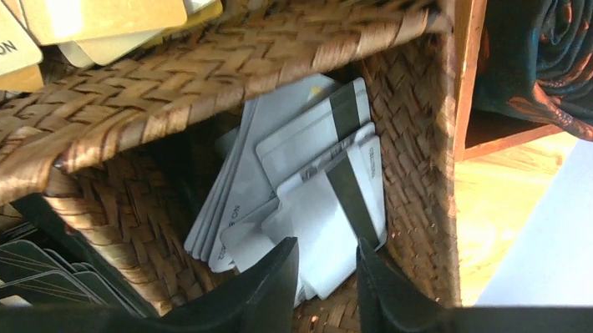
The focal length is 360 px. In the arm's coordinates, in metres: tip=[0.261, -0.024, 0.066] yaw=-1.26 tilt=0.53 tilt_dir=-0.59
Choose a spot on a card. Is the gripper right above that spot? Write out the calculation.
Card: at (62, 20)
Where the gripper would land: (312, 229)
Offset right in the picture ≈ -0.069 m
Offset up in the picture ≈ 0.084 m
Picture right, in the arm's axes = (cos(yaw), sin(yaw)) = (cos(-1.26), sin(-1.26)) = (0.306, -0.952)
Picture up, in the arm's axes = (-sin(yaw), cos(yaw)) = (0.952, 0.306)
Move = offset right × picture right + offset up × picture up = -0.069 × (0.306, -0.952) + 0.084 × (0.952, 0.306) = (0.059, 0.091) m
Target = tip + move = (0.261, -0.024) + (0.059, 0.091) = (0.320, 0.067) m
Distance to move = √(0.059² + 0.091²) = 0.108 m
Lined up (within 0.02 m)? 0.108 ≥ 0.02, so no
